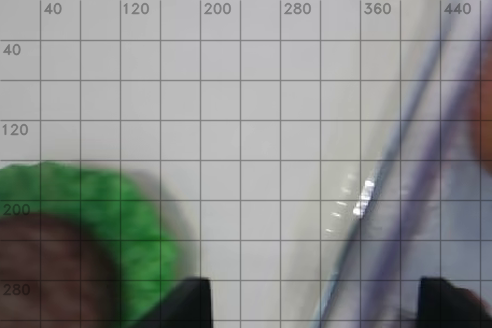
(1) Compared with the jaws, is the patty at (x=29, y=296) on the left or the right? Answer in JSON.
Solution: {"estimate": "left"}
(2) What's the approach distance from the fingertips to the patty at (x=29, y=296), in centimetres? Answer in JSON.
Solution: {"estimate_cm": 9.9}
